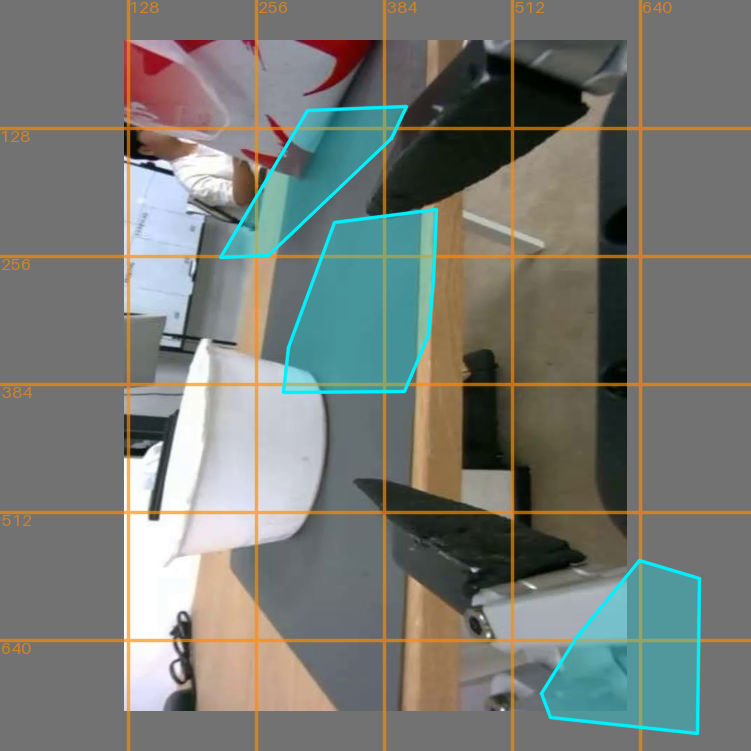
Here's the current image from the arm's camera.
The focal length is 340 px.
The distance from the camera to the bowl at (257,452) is 30 cm.
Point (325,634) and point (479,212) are 164 cm apart.
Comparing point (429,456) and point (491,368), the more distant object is point (491,368).
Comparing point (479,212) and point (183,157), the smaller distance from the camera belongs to point (479,212).
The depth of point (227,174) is 203 cm.
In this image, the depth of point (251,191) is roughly 197 cm.
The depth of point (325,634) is 28 cm.
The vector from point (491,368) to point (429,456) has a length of 108 cm.
